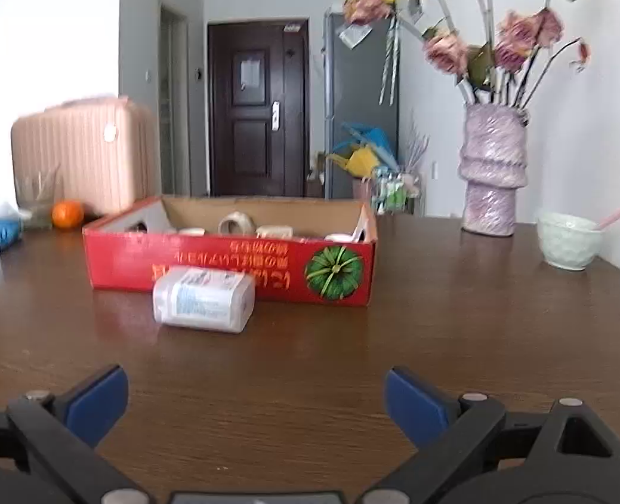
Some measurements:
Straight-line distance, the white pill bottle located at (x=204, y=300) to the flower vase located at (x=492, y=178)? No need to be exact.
578 millimeters
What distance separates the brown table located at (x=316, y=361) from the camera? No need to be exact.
349 millimeters
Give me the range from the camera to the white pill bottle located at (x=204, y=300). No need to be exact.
379 millimeters
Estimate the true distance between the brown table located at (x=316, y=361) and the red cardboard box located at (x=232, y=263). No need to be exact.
152 millimeters
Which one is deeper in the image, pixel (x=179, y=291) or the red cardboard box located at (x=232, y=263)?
the red cardboard box located at (x=232, y=263)
